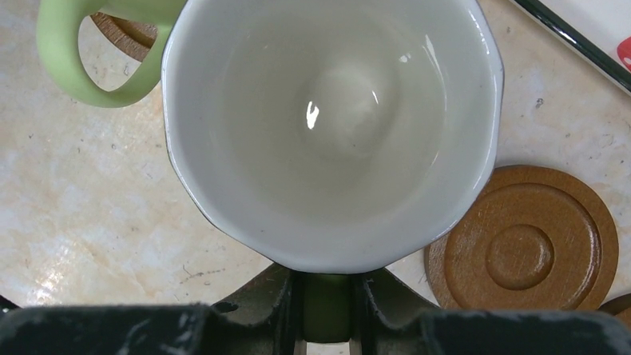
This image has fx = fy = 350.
If this photo were rotated a quarter turn clockwise, which part would the strawberry-print tray at x=619, y=29 end up in, bottom or top?
=> Bottom.
Hand placement for shoving the pale yellow-green cup at x=62, y=66 toward the gripper: right or left side of it, from the camera's view?
=> Left.
